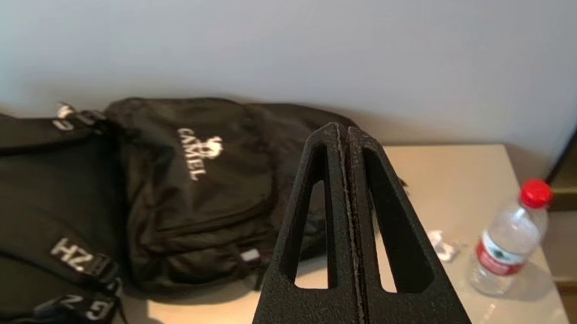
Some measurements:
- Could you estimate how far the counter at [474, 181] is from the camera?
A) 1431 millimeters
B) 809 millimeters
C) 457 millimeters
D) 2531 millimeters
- B
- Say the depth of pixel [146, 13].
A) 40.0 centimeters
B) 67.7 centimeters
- B
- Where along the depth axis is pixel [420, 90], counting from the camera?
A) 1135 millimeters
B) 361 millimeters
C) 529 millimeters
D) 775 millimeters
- D
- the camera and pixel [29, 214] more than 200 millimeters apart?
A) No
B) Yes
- B
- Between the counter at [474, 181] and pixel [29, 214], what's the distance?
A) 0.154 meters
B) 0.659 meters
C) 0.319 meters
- B
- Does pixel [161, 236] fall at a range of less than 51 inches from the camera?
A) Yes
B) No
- A
